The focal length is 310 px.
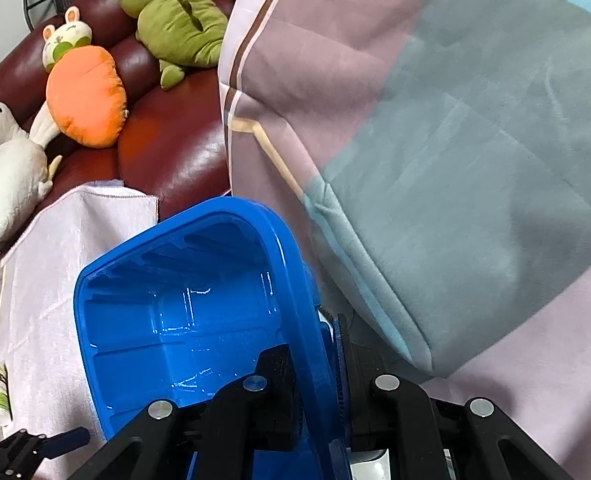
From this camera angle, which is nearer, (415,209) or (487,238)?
(487,238)

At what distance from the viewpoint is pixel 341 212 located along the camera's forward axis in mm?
189

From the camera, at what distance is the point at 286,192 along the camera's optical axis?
0.276 metres

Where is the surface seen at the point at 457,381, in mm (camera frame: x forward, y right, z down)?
(116, 74, 66)

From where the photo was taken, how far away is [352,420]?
6.5cm

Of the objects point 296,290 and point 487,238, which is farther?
point 487,238

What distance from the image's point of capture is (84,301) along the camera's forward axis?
0.136 metres

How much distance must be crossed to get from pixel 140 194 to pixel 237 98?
31.8 cm

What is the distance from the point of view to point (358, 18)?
0.158 meters

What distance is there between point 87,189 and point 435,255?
1.796ft

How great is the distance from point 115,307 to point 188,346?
48 mm

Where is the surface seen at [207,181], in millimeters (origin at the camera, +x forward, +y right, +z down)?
(520, -155, -103)

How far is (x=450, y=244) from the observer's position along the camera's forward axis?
12.9 centimetres

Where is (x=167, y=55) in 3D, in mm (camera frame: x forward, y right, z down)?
(619, -329, -461)

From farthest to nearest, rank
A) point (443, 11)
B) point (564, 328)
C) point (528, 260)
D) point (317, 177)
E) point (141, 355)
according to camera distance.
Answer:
point (317, 177)
point (141, 355)
point (443, 11)
point (528, 260)
point (564, 328)

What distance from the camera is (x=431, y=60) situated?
0.436 feet

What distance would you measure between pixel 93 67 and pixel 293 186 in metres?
0.798

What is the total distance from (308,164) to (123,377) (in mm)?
185

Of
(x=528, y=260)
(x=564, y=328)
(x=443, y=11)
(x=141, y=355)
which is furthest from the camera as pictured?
(x=141, y=355)

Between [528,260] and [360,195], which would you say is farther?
[360,195]

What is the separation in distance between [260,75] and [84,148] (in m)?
0.773

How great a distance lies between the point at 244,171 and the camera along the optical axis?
0.314 m

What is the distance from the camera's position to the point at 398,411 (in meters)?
0.062
